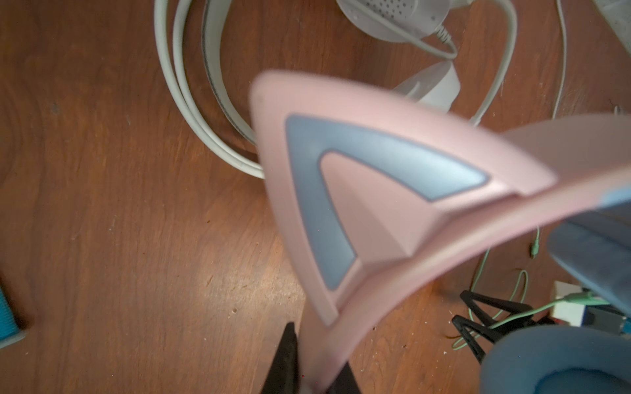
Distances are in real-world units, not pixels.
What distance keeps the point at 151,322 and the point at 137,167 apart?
0.133 metres

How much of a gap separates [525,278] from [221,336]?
1.852 feet

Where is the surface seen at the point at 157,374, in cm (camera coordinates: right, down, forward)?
(-14.8, 15.5, 21.5)

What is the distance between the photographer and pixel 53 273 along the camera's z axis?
0.173 meters

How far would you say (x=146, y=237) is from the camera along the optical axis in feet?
0.629

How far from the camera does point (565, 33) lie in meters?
0.355

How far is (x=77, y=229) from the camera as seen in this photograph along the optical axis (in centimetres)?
17.4

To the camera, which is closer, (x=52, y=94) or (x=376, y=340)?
(x=52, y=94)

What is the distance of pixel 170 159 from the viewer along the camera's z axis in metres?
0.188

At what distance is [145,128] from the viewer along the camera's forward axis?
7.03 inches

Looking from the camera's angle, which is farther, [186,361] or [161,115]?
[186,361]

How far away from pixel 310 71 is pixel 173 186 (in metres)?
0.163

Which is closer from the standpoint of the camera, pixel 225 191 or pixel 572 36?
pixel 225 191

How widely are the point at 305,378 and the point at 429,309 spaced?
14.12 inches

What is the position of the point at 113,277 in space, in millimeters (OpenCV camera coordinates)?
(-166, 59, 188)

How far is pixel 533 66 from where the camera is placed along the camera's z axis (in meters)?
0.342

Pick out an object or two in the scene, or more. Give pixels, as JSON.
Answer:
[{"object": "pink band", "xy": [426, 273]}]

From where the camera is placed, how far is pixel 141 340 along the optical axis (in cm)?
20.5
